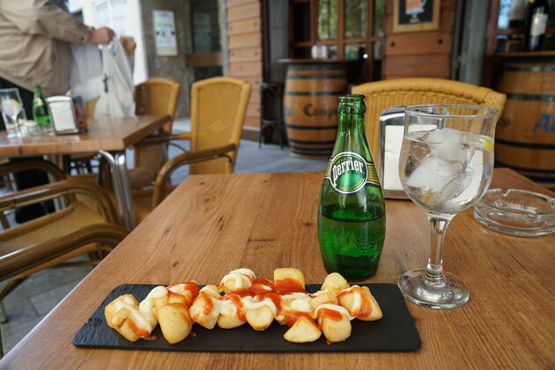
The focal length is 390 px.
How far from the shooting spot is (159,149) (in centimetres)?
245

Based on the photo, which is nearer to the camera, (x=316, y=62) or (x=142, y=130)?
(x=142, y=130)

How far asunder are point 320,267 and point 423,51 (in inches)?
136

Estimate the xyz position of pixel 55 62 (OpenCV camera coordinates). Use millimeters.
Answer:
(-1247, -687, 2193)

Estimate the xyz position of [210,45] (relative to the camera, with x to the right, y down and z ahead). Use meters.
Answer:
(-1.49, -3.14, 8.75)

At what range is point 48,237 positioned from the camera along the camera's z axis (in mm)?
1382

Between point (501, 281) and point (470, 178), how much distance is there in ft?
0.56

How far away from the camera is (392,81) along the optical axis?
1.27 metres

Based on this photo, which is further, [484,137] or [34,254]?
[34,254]

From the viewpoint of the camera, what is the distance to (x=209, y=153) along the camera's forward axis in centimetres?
173

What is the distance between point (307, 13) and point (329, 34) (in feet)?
1.46

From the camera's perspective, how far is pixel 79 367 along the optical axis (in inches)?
14.9

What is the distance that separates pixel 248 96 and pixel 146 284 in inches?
59.0

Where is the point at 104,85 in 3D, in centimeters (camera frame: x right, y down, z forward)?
(-108, -62, 243)

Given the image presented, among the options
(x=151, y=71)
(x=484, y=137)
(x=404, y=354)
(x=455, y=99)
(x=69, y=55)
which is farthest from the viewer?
(x=151, y=71)

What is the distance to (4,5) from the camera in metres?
1.95

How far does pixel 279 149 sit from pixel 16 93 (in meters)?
3.38

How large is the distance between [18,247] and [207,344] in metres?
1.16

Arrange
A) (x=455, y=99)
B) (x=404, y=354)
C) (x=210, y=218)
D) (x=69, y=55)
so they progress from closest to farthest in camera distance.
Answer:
(x=404, y=354) → (x=210, y=218) → (x=455, y=99) → (x=69, y=55)

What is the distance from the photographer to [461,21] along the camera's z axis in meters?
3.31

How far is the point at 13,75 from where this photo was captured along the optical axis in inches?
84.7

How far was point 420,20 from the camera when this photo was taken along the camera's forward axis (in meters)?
3.44

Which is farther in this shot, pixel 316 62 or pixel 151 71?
pixel 151 71
